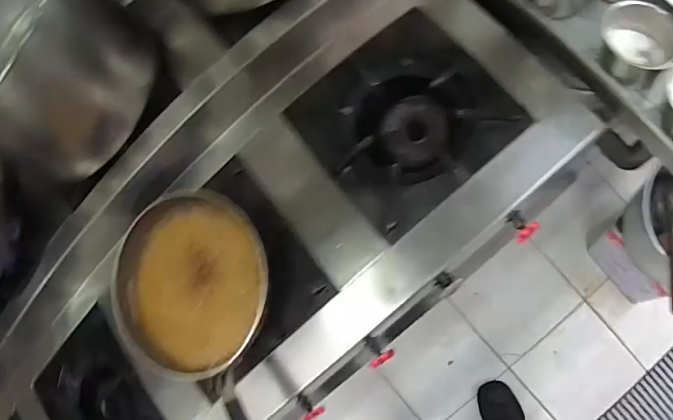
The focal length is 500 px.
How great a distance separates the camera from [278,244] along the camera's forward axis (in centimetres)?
81.9

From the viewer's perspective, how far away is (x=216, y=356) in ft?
2.42

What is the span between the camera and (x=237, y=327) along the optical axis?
726mm

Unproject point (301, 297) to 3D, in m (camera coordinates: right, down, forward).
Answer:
(-0.058, 0.136, 0.781)

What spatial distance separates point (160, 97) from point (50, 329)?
55.8 cm

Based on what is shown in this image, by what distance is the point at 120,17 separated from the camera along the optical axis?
79.3cm

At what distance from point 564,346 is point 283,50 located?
1.11 meters

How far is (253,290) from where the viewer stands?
2.349 ft

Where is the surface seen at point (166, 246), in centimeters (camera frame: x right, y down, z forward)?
(-28.0, 5.6, 78.2)

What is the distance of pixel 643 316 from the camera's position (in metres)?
1.30

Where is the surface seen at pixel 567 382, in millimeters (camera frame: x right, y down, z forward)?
(661, 513, 1291)

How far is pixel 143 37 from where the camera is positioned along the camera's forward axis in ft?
2.67

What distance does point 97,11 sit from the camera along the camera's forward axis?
781mm

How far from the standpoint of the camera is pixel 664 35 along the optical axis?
59.1 centimetres

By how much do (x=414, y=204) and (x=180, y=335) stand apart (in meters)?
0.43
